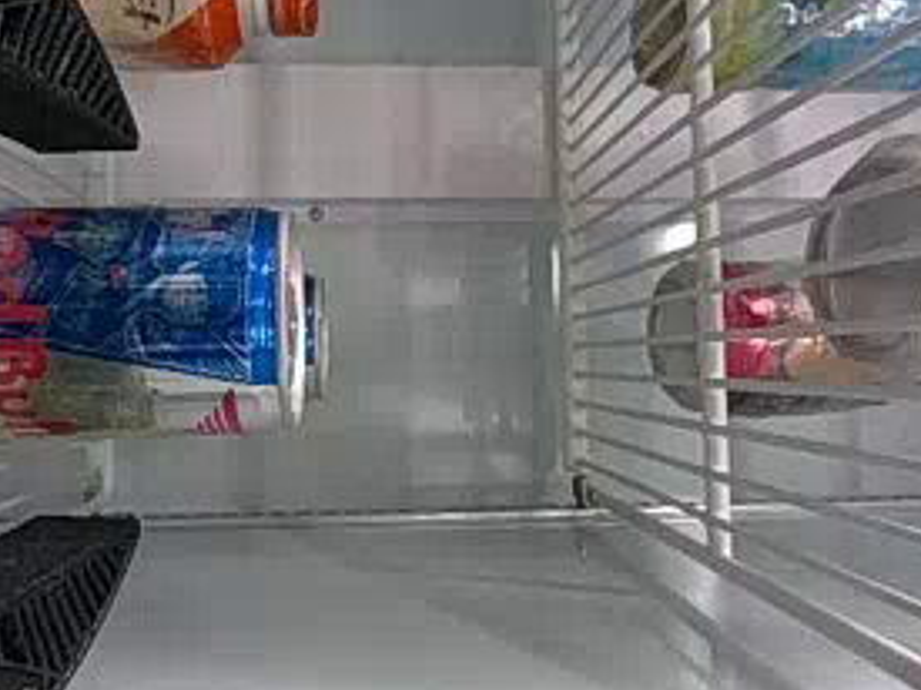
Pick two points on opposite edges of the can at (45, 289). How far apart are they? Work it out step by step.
Actual size ≈ 4.8 cm
Edge pixels: (44, 209), (48, 433)
Apparent size = √((48 − 44)² + (433 − 209)²) = 224 px
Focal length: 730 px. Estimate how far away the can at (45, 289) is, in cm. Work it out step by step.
Depth = focal length × actual size / apparent size = 730 × 4.8 / 224 = 15.6 cm
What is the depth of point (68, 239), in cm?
15.0
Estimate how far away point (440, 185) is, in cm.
44.3
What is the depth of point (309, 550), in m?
0.351
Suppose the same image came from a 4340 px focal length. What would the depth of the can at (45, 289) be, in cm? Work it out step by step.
Depth = focal length × actual size / apparent size = 4340 × 4.8 / 224 = 93.0 cm
